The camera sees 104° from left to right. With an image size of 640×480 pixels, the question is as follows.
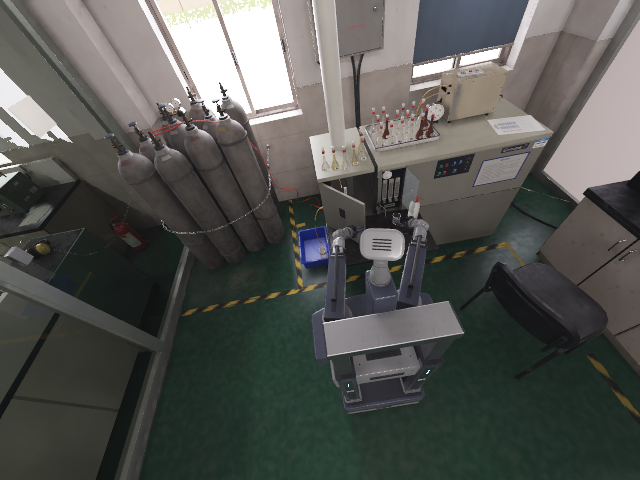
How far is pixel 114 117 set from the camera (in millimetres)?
2025

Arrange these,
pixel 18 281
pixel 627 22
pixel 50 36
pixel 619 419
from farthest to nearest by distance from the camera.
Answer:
pixel 627 22 → pixel 50 36 → pixel 619 419 → pixel 18 281

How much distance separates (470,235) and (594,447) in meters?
1.492

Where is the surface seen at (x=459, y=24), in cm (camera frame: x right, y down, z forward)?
(112.0, -173.1, 200.4)

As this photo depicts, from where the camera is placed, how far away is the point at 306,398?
5.752ft

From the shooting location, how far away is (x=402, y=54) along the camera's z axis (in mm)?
2090

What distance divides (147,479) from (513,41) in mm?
4296

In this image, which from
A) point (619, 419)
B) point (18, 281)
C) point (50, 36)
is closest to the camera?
point (18, 281)

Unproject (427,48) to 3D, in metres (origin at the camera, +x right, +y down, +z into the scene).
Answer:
(0.906, -1.613, 2.102)

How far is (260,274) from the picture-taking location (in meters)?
2.477

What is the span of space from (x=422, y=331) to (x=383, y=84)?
2.250 metres

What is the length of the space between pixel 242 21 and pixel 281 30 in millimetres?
14818

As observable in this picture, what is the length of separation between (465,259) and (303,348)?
1.613 metres

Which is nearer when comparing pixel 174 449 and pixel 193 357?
pixel 174 449

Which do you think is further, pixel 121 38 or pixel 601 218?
pixel 121 38

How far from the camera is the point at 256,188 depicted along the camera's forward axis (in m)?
2.124

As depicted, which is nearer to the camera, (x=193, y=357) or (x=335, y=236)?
(x=335, y=236)

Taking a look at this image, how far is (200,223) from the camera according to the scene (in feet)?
7.025

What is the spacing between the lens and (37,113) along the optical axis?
1482 mm

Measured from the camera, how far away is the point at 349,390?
1202mm

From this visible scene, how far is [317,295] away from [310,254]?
464mm

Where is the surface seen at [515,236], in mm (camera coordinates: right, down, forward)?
(1810, -32, 2310)

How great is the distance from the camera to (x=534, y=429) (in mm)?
1478
